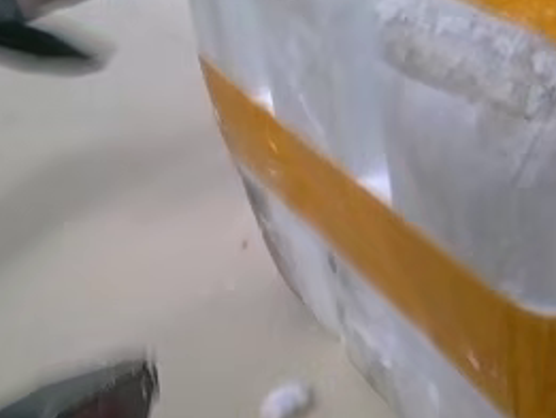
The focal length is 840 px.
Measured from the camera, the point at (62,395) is 83 mm away.
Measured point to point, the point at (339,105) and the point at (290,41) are 31 mm apart.
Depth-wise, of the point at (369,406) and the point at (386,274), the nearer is the point at (386,274).
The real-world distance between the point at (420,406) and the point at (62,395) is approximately 249 mm.
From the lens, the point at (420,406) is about 313 mm away.
